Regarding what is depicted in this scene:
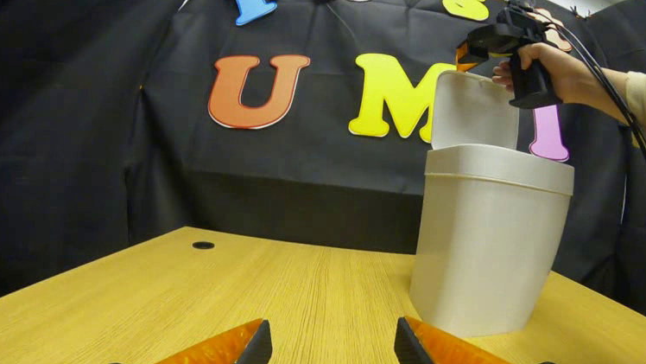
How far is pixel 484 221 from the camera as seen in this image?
26.3 centimetres

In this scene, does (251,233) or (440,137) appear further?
(251,233)

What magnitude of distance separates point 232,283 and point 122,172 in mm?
553

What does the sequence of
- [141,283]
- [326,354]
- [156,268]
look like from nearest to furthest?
1. [326,354]
2. [141,283]
3. [156,268]

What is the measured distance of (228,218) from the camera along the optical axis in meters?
0.702

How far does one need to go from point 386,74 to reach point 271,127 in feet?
1.158

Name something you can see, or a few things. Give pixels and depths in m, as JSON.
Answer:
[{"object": "white garbage bin", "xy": [489, 241], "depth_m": 0.263}, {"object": "wooden table", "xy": [271, 293], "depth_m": 0.375}]

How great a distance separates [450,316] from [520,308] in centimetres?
10.9

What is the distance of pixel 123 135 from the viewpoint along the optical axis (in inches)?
25.05

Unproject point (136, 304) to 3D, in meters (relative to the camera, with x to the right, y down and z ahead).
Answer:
(-0.247, 0.169, 0.263)

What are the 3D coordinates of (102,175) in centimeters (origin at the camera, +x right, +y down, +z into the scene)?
(-60.5, -4.4, 58.0)

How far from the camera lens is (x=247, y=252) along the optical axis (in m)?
0.563

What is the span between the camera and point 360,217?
0.676 metres

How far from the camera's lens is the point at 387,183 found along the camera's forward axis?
67.5 cm

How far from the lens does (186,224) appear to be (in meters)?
0.716

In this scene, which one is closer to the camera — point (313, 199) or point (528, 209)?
point (528, 209)

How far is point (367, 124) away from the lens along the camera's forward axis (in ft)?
2.281

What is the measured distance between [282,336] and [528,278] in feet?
1.039
